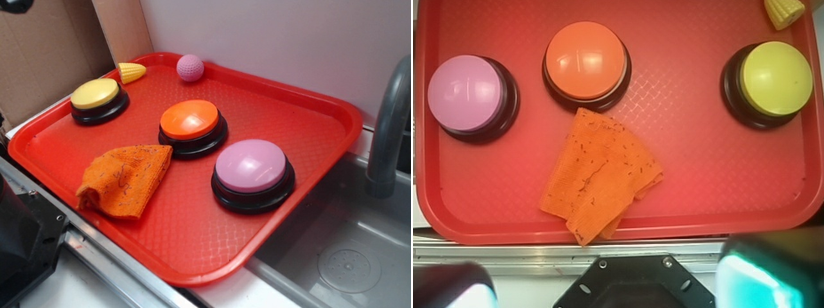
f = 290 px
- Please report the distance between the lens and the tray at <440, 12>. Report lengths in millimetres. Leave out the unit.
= 300
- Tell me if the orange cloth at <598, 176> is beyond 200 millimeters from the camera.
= Yes
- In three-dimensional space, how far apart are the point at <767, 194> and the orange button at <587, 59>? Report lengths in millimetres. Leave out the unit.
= 223
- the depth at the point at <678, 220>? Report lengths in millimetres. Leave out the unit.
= 284
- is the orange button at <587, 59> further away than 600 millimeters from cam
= No
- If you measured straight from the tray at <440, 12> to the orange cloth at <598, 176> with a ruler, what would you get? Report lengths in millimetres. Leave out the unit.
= 244
